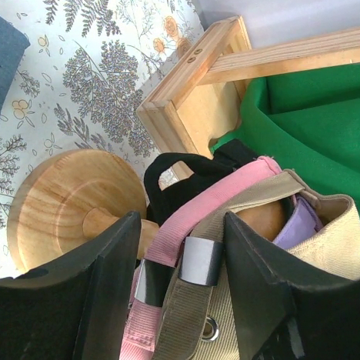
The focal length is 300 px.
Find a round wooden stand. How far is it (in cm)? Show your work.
Position in the image: (66, 210)
Edges: (7, 229), (133, 171)
Size in the image = sqrt((133 - 7)^2 + (229 - 171)^2) = 139 px
Physical size ≈ 13.7 cm
Distance from the camera = focal length * physical size / size in the image = 300 * 13.7 / 139 = 29.6 cm
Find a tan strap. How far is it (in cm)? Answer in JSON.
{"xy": [197, 315], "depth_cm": 12.4}
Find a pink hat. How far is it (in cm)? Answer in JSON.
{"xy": [204, 202], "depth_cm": 14.3}
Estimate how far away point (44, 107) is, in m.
0.282
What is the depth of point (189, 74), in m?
0.373
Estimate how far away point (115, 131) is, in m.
0.348
